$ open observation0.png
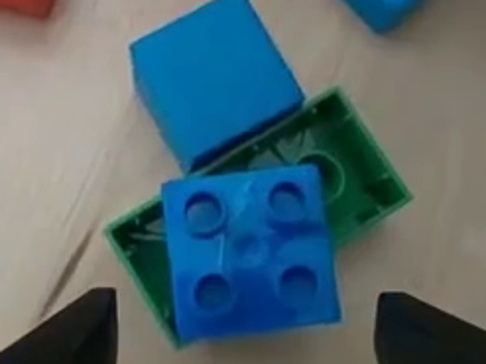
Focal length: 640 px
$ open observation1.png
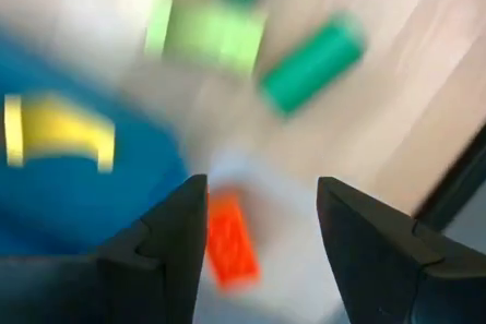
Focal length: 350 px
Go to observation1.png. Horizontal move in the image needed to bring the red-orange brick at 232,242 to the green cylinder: right.
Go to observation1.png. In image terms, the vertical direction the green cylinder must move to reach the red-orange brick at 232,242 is down.
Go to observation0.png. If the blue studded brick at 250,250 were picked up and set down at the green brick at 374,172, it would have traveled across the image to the right.
